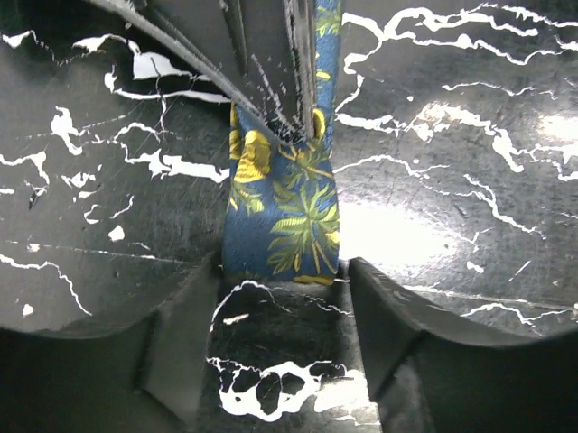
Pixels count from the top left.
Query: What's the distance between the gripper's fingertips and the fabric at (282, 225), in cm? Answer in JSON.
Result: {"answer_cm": 3.3}
